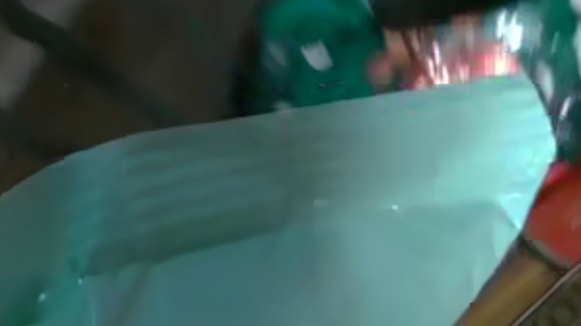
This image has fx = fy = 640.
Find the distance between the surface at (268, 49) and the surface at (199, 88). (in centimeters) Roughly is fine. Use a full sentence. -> As the crow flies, the surface at (268, 49) to the surface at (199, 88) is 4 cm.
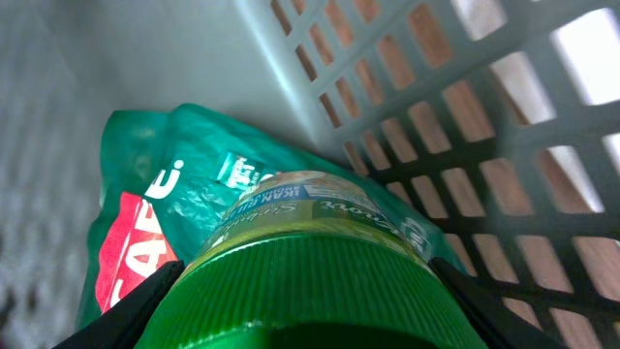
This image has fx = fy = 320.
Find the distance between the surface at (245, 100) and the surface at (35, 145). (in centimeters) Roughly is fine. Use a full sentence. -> As the crow flies, the surface at (245, 100) to the surface at (35, 145) is 13 cm.
